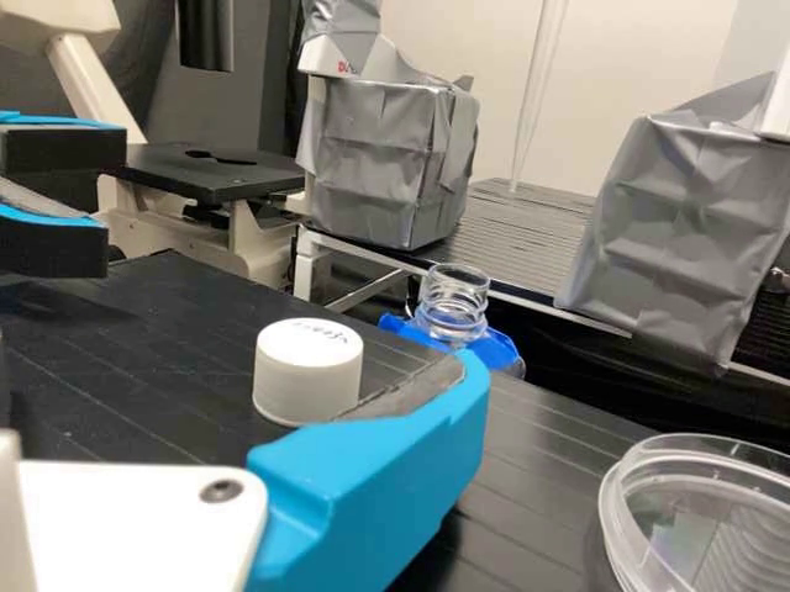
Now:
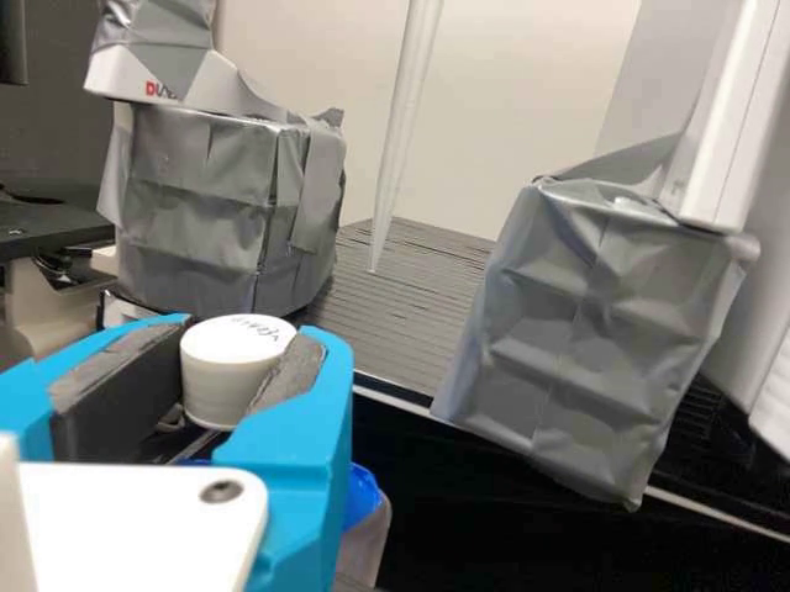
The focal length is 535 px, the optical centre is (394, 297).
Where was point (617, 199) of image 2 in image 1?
[712, 123]
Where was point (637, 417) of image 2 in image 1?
[725, 295]
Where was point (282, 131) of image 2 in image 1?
[439, 91]
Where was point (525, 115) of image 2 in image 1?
[637, 75]
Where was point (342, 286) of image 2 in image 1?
[469, 227]
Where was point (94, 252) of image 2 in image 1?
[288, 197]
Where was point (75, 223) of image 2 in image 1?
[274, 176]
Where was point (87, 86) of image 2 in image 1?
[300, 67]
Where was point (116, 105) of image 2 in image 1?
[313, 82]
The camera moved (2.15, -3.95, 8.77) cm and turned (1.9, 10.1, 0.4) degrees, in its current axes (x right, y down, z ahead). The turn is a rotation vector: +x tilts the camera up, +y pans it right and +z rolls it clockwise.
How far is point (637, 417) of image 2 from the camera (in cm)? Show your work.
Same point in image 1: (725, 295)
Lens distortion: small
With the camera's turn undone = (725, 295) rotated by (-1.9, -10.1, -0.4) degrees = (606, 310)
Parallax in y = 310 - 417 = -107 px
Pixels from centre = 310 - 297 = 13 px
Depth = (focal length * move down - pixels from centre * move ahead) / parallax = (535 * (-3.95) - 13 * 8.77) / (-107) = (-2113.25 - 114.01) / (-107) = -2227.26 / (-107) = 20.8 cm
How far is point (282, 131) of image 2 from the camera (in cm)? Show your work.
Same point in image 1: (439, 91)
Lens distortion: small
With the camera's turn undone = (439, 91) rotated by (-1.9, -10.1, -0.4) degrees = (343, 111)
Parallax in x = 343 - 282 = 61 px
Pixels from centre = 343 - 394 = -51 px
Depth = (focal length * move right - pixels from centre * move ahead) / parallax = (535 * 2.15 - (-51) * 8.77) / 61 = (1150.25 - (-447.27)) / 61 = 1597.52 / 61 = 26.2 cm
